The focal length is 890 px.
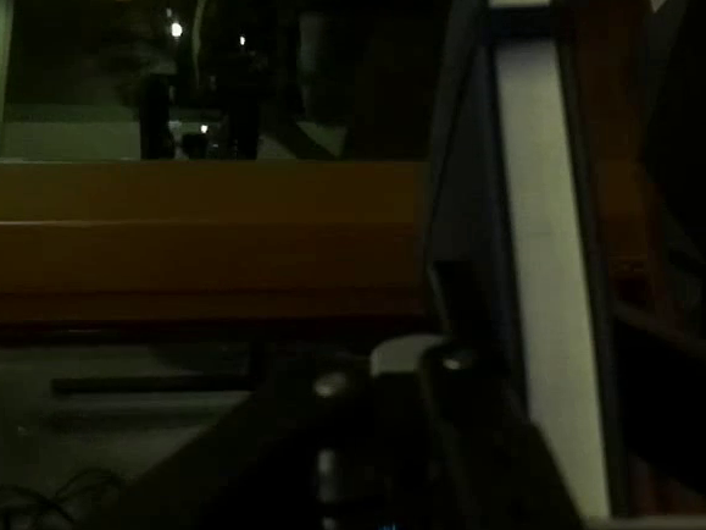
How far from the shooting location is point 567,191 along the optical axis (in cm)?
12.9

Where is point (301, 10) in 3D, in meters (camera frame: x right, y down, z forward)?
(-0.031, -0.154, 0.537)

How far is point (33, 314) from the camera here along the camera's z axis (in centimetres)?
43.0

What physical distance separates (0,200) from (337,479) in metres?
0.268

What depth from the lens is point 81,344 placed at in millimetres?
465

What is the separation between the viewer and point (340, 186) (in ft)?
1.195

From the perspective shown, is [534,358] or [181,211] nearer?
[534,358]

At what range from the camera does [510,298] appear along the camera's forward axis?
4.97 inches

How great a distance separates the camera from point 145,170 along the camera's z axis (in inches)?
13.99

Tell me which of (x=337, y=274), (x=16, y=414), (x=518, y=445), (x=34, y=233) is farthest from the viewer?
(x=16, y=414)

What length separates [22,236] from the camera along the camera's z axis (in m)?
0.353

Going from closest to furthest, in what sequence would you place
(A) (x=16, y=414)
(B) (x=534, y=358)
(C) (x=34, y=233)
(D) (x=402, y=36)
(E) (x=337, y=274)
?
(B) (x=534, y=358) < (C) (x=34, y=233) < (E) (x=337, y=274) < (D) (x=402, y=36) < (A) (x=16, y=414)

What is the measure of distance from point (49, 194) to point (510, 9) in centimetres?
25.6

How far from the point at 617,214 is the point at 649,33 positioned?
11.1 centimetres

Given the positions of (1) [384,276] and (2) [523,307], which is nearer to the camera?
(2) [523,307]

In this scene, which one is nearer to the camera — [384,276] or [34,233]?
[34,233]

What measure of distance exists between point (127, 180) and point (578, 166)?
255 millimetres

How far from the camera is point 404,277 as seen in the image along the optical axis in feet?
1.437

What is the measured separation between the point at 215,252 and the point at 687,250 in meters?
0.208

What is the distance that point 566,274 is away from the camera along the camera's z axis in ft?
0.413

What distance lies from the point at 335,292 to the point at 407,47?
0.181m

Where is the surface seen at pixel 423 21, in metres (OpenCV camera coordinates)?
(0.044, -0.151, 0.549)

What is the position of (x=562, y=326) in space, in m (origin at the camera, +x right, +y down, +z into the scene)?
(0.029, 0.008, 0.124)
